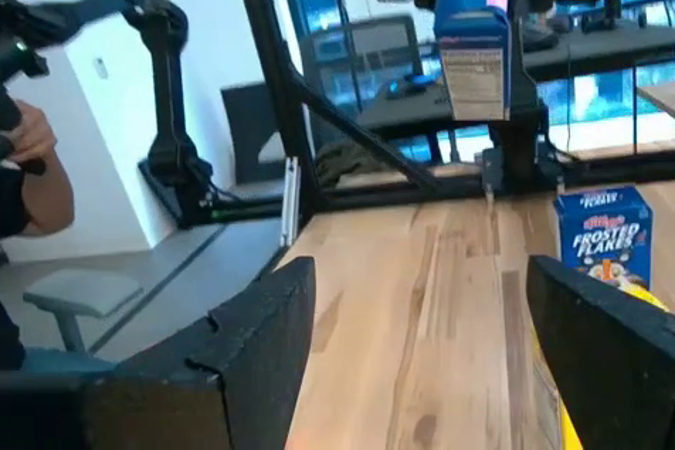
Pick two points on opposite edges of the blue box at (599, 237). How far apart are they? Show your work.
Physical span ≈ 7.3 cm
Endpoints: (560, 237), (650, 237)
Apparent span = 650 - 560 = 90 px
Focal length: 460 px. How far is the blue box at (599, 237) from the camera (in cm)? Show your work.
Distance from the camera = focal length · physical span / apparent span = 460 · 7.3 / 90 = 37.3 cm
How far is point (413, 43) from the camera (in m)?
1.852
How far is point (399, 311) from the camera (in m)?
0.513
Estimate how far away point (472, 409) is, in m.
0.373
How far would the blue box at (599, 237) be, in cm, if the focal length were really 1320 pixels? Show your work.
Distance from the camera = focal length · physical span / apparent span = 1320 · 7.3 / 90 = 107.1 cm
